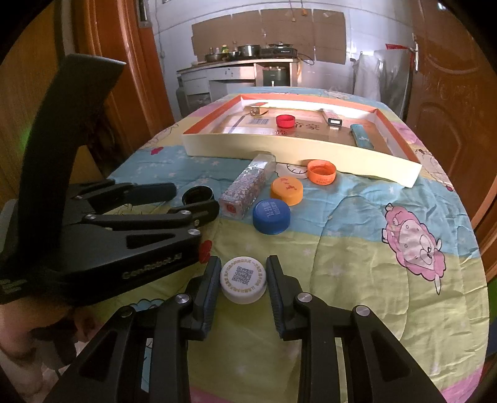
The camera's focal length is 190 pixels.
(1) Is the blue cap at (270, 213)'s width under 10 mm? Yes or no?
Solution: no
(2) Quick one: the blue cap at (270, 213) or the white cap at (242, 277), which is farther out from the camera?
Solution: Farther: the blue cap
